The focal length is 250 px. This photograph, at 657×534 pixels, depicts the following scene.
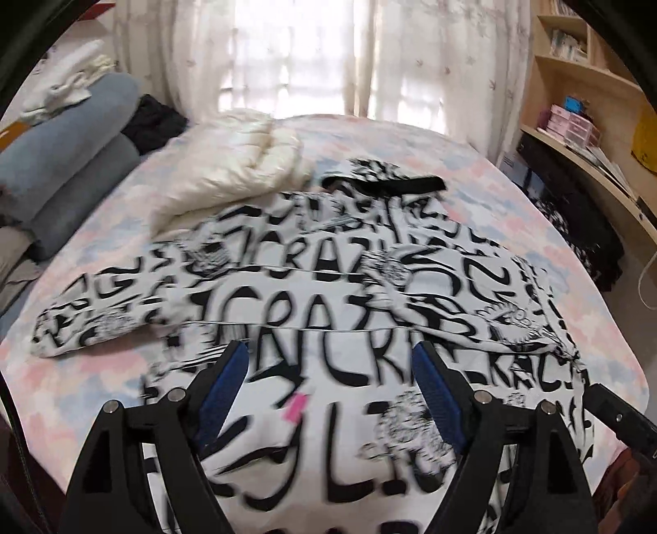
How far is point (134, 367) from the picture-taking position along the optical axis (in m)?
0.232

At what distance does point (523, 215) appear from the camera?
21.10 inches

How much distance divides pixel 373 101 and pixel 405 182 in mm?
883

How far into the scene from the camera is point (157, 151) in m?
0.789

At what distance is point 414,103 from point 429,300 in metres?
1.215

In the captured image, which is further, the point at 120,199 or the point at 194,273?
the point at 120,199

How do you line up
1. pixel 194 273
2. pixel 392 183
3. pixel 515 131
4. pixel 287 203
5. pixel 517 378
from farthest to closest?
pixel 515 131 → pixel 392 183 → pixel 287 203 → pixel 194 273 → pixel 517 378

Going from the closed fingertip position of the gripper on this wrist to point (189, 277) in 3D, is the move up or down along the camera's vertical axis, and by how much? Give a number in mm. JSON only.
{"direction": "up", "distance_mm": 37}

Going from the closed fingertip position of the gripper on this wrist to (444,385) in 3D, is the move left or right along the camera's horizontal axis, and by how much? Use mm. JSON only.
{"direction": "right", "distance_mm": 41}

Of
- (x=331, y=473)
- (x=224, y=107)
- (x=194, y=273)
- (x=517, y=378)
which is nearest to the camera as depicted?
(x=331, y=473)

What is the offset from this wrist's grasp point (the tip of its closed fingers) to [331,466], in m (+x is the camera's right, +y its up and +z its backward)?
(0.004, -0.127, -0.045)

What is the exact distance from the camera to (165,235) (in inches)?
15.20

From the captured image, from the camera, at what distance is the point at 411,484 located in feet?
0.492

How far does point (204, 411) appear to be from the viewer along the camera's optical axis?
0.217 ft

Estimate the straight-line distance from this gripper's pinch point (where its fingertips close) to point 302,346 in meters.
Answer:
0.151

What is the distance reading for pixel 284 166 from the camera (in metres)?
0.403

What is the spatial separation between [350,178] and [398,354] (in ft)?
1.174

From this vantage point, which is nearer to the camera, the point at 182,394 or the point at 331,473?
the point at 182,394

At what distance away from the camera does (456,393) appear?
0.071 metres

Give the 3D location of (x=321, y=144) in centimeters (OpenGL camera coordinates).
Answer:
(-1.9, 43.2, -73.2)

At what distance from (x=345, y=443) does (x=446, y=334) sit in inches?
6.84

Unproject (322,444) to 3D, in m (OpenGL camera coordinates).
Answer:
(-0.004, -0.147, -0.192)

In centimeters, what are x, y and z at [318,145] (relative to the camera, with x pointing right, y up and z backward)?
(-2.6, 42.4, -72.6)

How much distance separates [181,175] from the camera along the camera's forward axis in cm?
34.8

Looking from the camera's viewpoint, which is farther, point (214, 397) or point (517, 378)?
point (517, 378)

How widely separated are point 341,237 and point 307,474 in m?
0.344

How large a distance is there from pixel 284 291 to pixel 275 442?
7.55 inches
